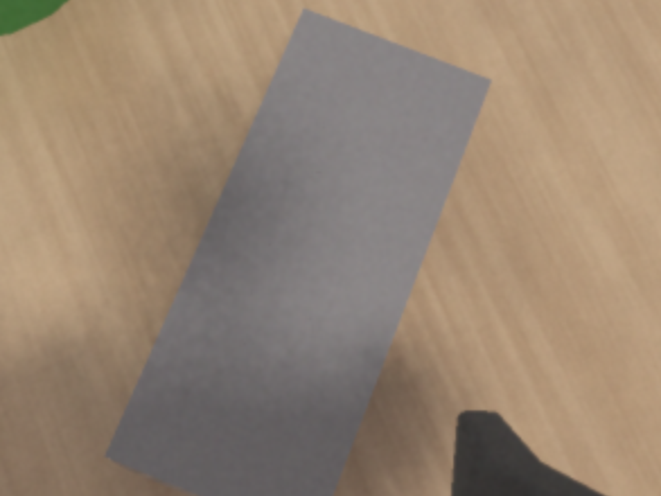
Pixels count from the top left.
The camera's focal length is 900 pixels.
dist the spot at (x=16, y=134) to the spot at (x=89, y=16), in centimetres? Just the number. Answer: 4.7
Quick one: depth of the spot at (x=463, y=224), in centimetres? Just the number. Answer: 29.2
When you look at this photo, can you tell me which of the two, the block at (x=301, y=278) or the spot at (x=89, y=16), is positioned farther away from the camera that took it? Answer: spot at (x=89, y=16)
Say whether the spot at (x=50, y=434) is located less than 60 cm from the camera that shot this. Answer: Yep.
